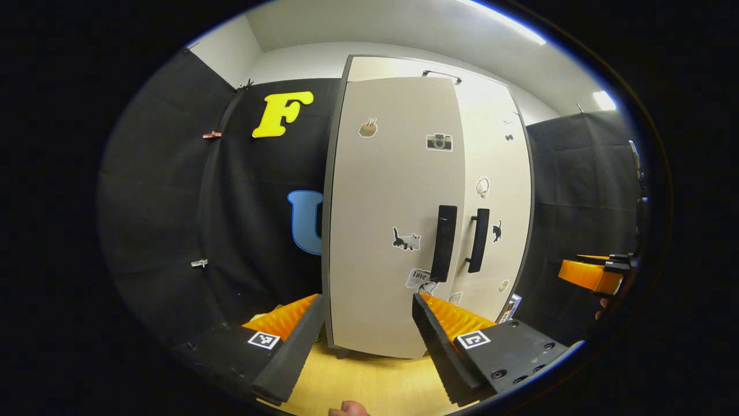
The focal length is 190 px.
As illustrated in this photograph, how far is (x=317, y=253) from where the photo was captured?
80.9 centimetres

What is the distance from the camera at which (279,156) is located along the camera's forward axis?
0.764m

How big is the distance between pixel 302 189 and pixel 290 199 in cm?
7.6

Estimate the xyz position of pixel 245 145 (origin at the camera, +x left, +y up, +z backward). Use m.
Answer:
(0.617, 0.364, -0.714)

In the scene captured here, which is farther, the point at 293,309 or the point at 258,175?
the point at 258,175

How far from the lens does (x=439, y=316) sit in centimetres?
9.9

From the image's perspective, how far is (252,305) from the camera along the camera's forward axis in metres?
0.721

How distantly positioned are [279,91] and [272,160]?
495 millimetres

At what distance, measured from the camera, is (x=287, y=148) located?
770 mm

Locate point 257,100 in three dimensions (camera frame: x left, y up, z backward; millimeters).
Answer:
(626, 695, -712)

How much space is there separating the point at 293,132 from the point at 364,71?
53.0 centimetres

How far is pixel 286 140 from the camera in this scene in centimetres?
76.6

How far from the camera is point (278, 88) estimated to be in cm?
73.5

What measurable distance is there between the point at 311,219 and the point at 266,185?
28.6cm

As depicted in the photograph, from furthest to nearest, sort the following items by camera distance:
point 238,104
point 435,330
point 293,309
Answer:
1. point 238,104
2. point 293,309
3. point 435,330

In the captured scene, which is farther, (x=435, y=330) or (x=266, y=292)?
(x=266, y=292)

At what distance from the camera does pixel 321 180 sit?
803 millimetres
